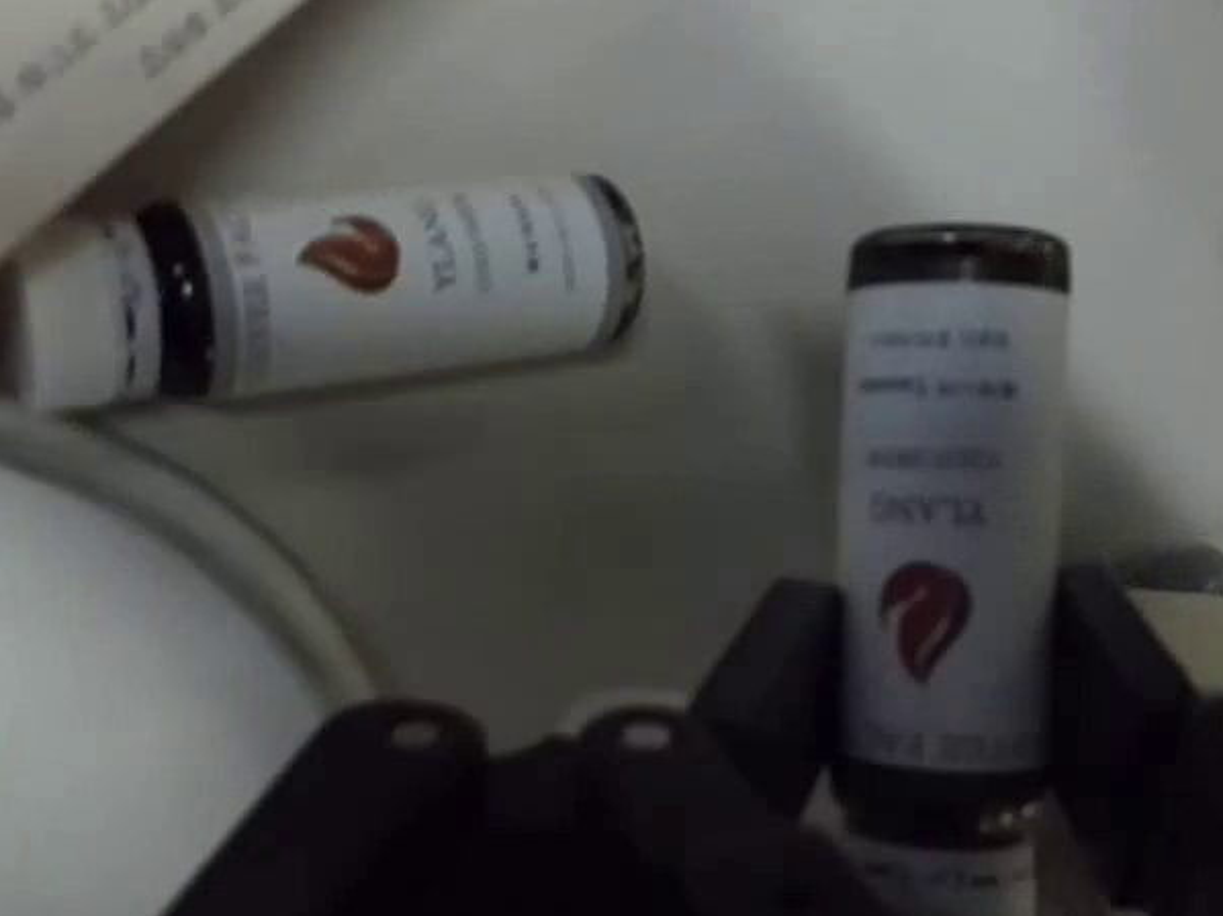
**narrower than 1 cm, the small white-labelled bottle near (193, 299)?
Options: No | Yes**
No

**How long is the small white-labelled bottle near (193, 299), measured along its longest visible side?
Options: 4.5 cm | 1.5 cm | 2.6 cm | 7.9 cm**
7.9 cm

